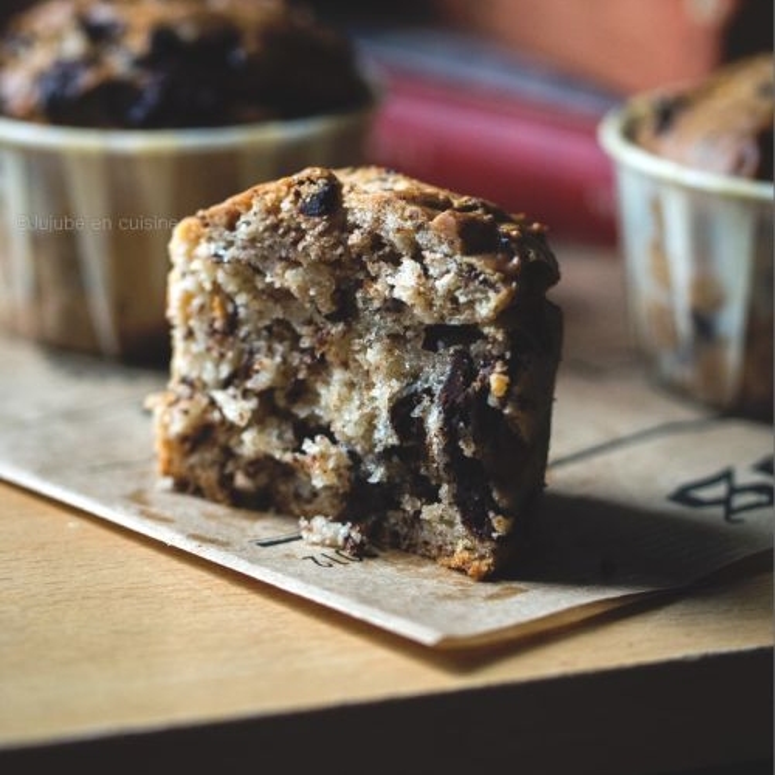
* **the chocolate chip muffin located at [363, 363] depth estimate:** 33.5 centimeters
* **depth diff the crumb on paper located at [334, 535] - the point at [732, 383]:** -6.6 centimeters
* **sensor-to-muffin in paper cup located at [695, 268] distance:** 40.1 centimeters
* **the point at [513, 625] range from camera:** 30.9 centimeters
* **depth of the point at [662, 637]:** 31.1 centimeters
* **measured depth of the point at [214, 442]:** 35.4 centimeters
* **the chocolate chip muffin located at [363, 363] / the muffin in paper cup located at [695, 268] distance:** 9.3 centimeters
